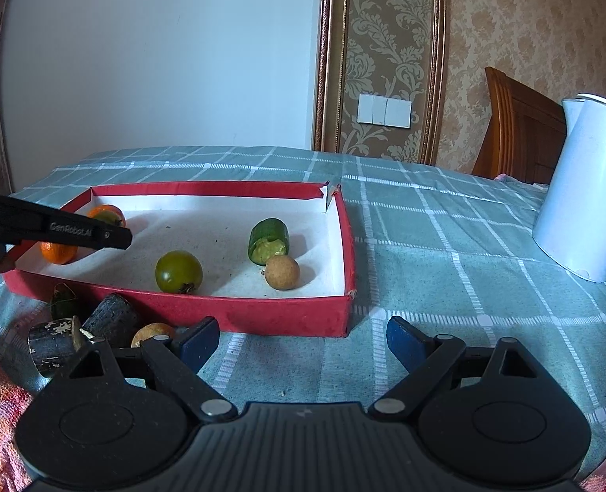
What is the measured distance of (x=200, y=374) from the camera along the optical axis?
0.148m

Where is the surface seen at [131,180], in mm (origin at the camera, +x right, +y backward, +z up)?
(-293, -434, 113)

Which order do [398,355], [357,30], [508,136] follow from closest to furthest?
[398,355] < [357,30] < [508,136]

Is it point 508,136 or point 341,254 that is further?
point 508,136

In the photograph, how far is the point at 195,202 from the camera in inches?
12.76

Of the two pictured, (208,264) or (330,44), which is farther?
(330,44)

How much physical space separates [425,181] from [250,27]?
2.288 feet

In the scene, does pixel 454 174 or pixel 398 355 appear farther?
pixel 454 174

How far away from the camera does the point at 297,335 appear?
0.578 ft

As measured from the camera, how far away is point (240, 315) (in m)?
0.164

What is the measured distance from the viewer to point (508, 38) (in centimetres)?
71.9

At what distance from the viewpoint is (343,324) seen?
172 millimetres

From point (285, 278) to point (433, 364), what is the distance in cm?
14.3

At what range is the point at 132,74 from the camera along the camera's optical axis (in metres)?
0.712

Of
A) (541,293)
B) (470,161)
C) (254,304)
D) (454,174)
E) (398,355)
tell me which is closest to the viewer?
(398,355)

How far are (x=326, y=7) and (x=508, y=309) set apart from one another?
83.1cm

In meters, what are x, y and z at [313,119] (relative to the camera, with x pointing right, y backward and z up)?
(0.029, -0.788, 0.361)

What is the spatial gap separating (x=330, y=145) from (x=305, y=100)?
0.566 feet

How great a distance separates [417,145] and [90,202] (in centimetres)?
90.0

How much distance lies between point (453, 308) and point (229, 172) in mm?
394

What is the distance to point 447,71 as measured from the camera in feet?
2.564

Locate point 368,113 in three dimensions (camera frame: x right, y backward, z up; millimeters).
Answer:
(195, -797, 395)

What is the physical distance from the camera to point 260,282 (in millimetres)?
224
